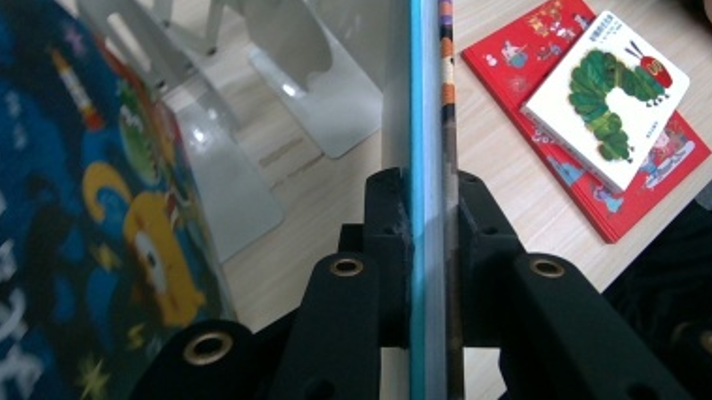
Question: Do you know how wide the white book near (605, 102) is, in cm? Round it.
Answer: 12 cm

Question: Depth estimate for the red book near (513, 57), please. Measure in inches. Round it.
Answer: 17 in

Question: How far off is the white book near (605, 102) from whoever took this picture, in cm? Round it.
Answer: 42 cm

